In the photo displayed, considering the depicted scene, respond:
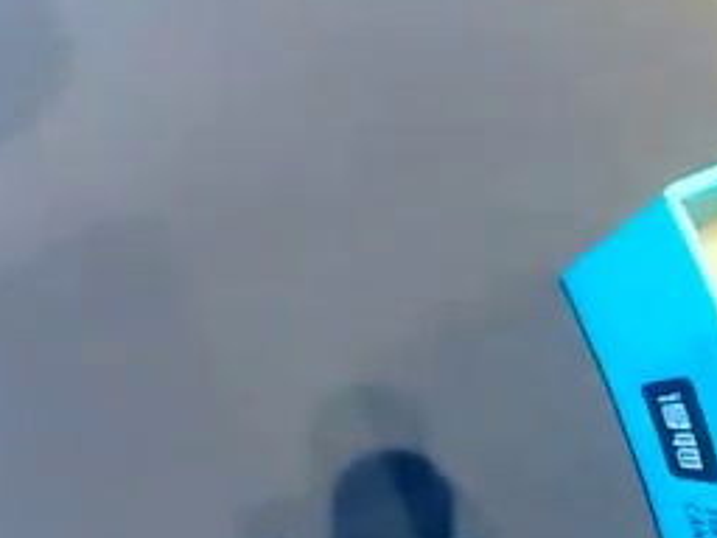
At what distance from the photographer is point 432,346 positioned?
1.136ft

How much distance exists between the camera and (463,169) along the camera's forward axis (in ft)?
1.24

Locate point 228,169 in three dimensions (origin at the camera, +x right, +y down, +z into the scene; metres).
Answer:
(-0.083, -0.067, 0.377)

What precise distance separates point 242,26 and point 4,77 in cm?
20.0

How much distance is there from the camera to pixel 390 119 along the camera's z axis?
1.268ft

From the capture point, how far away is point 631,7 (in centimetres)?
42.1

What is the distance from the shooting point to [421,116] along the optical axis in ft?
1.27

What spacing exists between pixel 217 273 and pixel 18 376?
15.3cm

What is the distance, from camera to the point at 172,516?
318 millimetres

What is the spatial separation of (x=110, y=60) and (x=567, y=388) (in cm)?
39.5

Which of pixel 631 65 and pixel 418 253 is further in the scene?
pixel 631 65

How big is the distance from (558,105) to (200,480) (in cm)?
34.6

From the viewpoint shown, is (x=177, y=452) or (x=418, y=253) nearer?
(x=177, y=452)

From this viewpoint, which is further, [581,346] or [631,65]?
[631,65]

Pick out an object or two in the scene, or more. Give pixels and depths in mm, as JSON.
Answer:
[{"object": "dark tag", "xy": [673, 430], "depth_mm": 271}]

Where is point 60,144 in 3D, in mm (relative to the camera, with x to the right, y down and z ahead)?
(-211, -101, 386)

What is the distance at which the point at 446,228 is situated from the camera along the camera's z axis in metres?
0.37

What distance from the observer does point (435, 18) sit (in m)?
0.41
